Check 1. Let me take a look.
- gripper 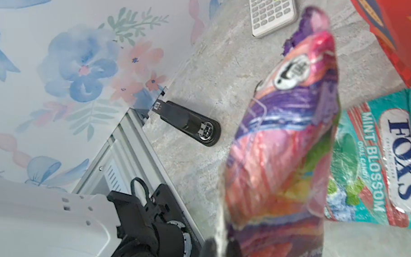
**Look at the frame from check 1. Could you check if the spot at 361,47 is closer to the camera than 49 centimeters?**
Yes

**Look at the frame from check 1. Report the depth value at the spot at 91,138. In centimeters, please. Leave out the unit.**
69.4

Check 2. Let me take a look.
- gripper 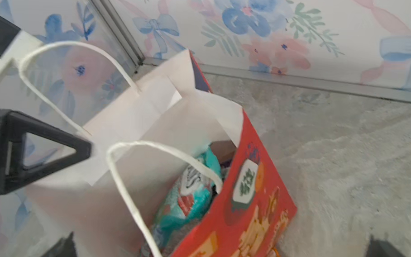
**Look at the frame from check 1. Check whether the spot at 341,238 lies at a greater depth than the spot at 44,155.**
No

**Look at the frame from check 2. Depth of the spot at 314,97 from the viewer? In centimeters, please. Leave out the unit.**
56.1

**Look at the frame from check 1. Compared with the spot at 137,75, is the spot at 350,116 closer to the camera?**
Yes

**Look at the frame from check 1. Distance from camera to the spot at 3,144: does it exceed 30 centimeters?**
Yes

